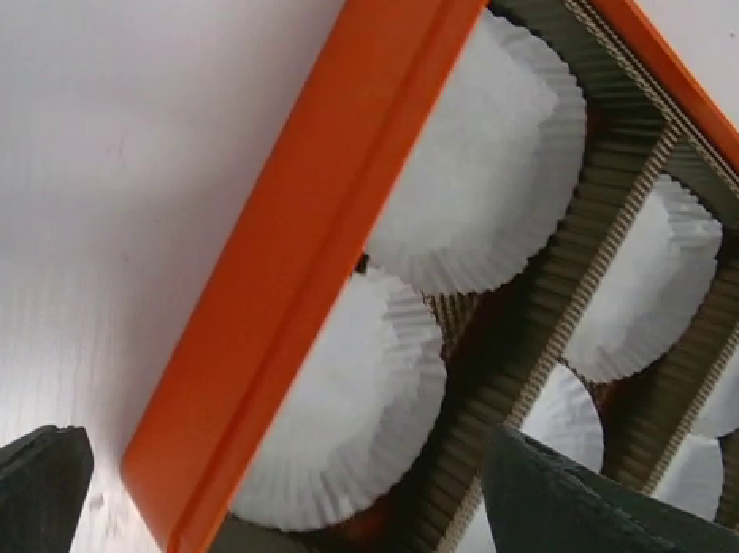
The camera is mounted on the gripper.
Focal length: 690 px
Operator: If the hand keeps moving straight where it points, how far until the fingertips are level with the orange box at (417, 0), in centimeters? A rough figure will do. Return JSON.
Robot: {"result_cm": 12}
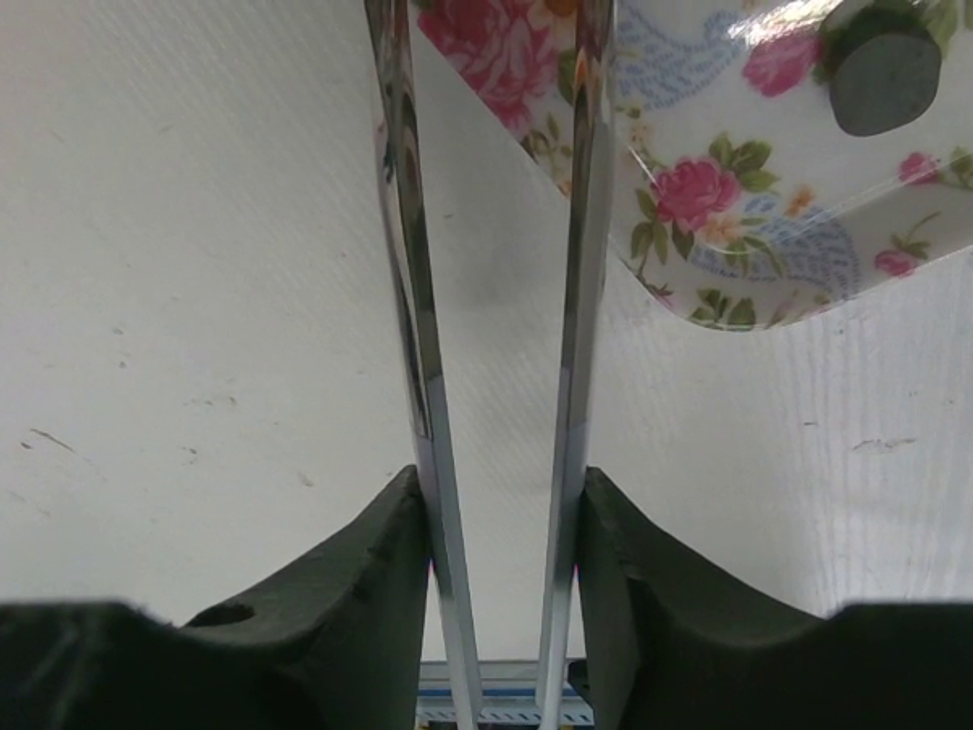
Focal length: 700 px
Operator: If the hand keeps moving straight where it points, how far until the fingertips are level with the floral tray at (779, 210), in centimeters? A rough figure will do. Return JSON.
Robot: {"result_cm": 4}
